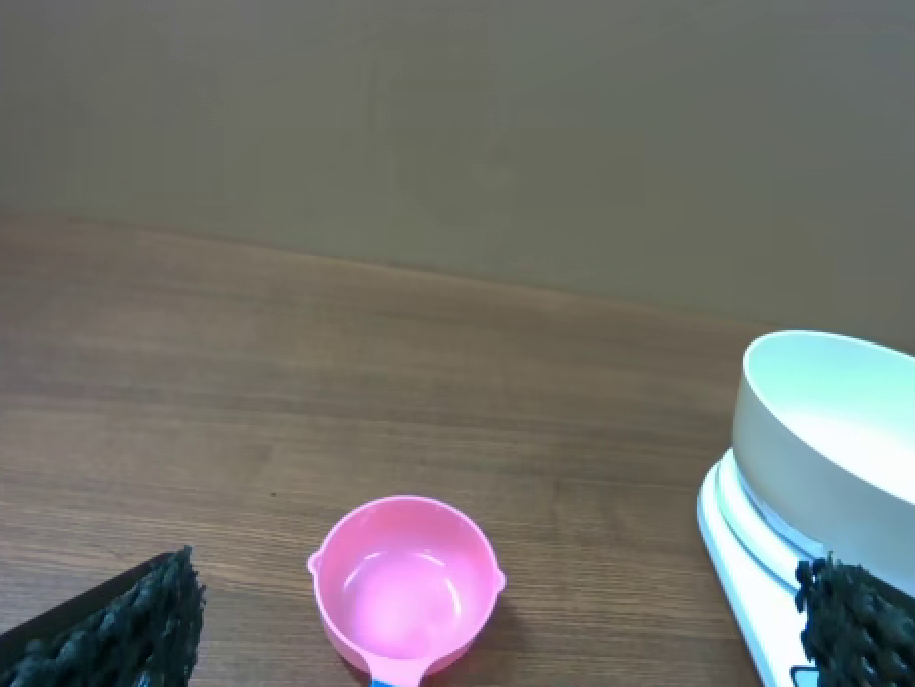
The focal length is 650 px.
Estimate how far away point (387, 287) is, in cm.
56.8
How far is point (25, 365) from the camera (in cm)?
38.3
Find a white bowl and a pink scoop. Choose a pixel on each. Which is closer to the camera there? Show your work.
White bowl: at (891, 459), depth ≈ 38.6 cm
Pink scoop: at (407, 577), depth ≈ 28.9 cm
Compare the depths: 28.9 < 38.6
Closer: pink scoop
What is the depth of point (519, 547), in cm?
33.6
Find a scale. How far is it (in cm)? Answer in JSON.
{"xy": [759, 549], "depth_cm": 31.9}
